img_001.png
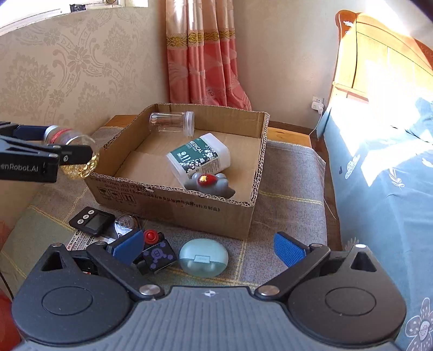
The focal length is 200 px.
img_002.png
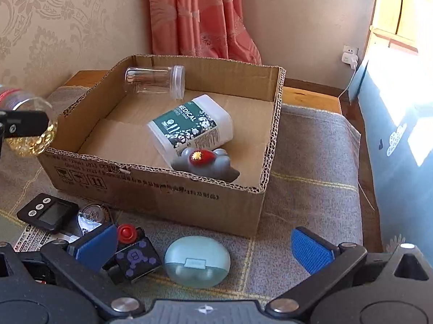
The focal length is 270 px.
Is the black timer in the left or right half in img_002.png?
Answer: Left
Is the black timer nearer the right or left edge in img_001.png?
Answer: Left
